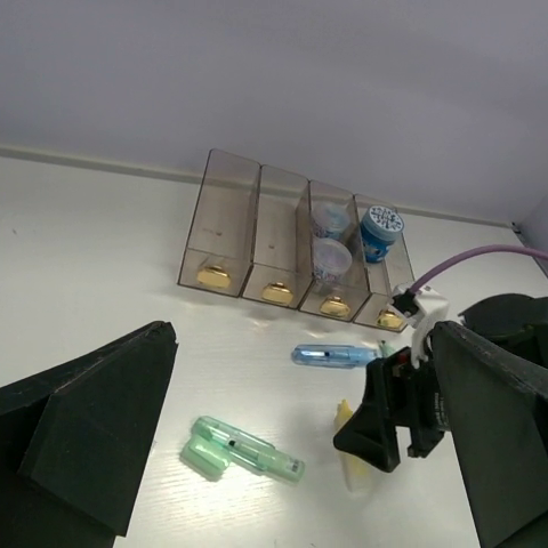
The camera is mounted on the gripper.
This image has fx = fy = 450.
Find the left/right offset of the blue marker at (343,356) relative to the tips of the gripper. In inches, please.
1.4 inches right
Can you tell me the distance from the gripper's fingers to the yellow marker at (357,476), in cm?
37.5 centimetres
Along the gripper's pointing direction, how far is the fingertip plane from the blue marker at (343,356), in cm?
19.5 centimetres
